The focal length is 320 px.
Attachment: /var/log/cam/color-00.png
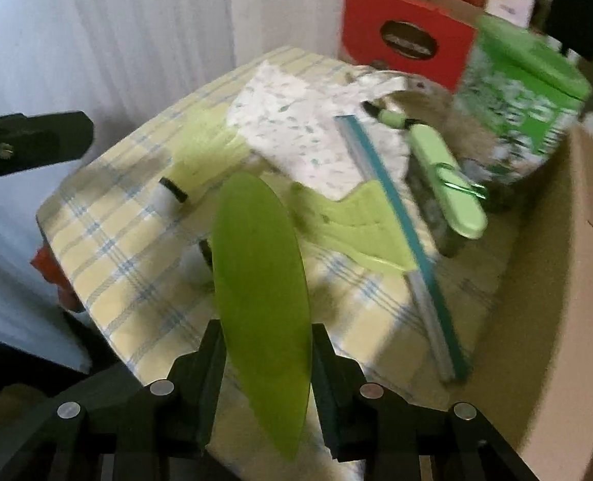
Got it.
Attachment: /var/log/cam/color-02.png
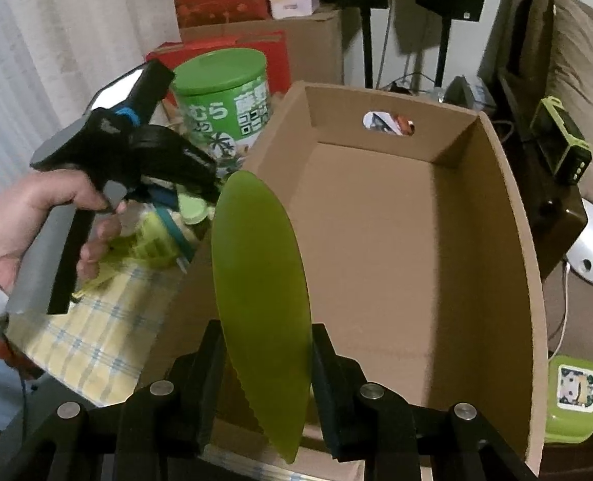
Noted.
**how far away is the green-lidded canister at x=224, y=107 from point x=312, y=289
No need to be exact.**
~18 centimeters

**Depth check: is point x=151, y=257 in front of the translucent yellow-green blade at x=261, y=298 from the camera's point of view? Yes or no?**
No

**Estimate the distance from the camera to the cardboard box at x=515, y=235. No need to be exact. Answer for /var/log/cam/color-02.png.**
Looks like 21 centimeters.

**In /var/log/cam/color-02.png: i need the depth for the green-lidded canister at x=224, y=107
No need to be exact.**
It's roughly 27 centimeters from the lens.

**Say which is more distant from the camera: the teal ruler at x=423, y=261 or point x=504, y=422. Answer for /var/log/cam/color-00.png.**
Farther: the teal ruler at x=423, y=261

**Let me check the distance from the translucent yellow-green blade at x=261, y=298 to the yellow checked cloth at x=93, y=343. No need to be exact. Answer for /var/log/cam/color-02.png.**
24 centimeters

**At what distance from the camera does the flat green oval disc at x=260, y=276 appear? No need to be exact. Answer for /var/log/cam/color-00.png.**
Depth: 10 centimeters.

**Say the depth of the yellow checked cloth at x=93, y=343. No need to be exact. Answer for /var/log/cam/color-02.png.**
Roughly 25 centimeters.

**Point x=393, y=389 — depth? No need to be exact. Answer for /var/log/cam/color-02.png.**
That's 22 centimeters.

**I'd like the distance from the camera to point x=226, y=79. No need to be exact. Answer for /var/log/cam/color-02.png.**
It's roughly 25 centimeters from the lens.

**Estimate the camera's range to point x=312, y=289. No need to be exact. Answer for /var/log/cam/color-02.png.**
I'd estimate 28 centimeters.

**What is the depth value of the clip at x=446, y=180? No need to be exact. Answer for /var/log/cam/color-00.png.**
Close to 20 centimeters.

